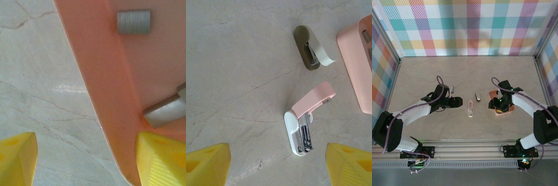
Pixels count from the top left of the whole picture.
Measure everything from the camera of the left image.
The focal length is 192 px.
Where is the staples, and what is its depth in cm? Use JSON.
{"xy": [133, 21], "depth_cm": 10.6}
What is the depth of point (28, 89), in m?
0.161
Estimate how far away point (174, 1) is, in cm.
9.7
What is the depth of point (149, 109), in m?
0.123
